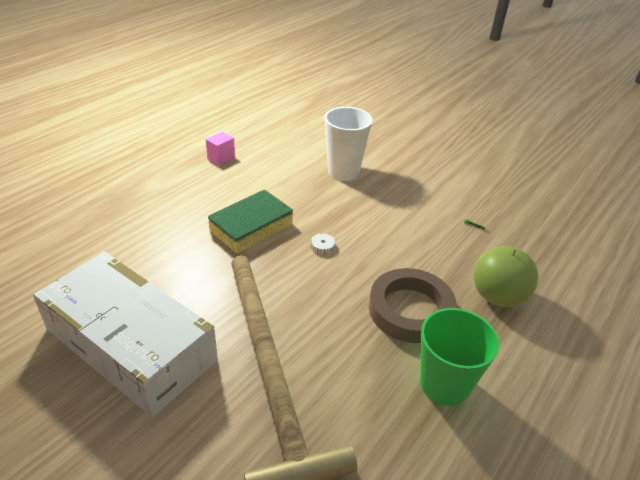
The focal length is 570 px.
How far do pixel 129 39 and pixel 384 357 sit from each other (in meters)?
1.106

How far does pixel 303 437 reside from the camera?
61.0 cm

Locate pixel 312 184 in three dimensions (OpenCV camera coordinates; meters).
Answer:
(-0.013, -0.095, 0.970)

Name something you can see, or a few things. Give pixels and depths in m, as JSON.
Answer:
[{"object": "block", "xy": [220, 148], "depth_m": 0.983}]

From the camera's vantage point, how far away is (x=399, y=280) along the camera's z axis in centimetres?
77.2

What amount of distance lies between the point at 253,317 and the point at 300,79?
2.425 feet

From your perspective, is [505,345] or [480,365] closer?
[480,365]

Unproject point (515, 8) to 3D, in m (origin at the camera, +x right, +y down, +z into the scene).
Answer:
(0.597, -0.706, 1.734)

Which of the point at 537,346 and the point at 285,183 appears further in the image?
the point at 285,183

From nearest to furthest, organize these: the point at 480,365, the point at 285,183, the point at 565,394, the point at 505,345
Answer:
1. the point at 480,365
2. the point at 565,394
3. the point at 505,345
4. the point at 285,183

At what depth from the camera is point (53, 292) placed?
0.667 m

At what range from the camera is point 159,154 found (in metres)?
1.019

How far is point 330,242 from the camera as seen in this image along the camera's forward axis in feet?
2.755

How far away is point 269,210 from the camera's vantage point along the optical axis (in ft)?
2.825

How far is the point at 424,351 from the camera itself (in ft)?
2.011

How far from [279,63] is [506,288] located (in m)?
0.851

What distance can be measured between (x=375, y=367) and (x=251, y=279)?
200 mm

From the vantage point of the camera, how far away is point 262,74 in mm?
1293
